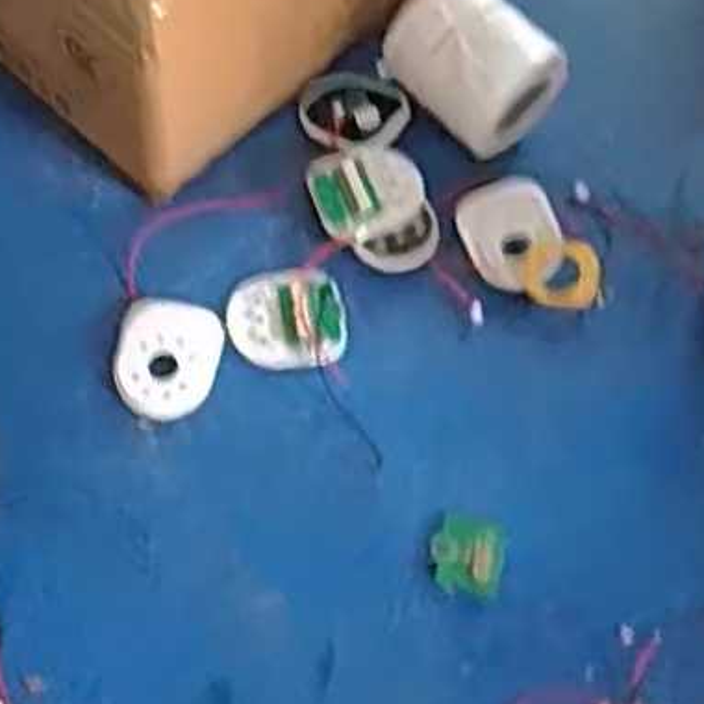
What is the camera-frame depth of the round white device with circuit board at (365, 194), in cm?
62.7
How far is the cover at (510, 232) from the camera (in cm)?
63.1
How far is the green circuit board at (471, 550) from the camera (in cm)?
55.1
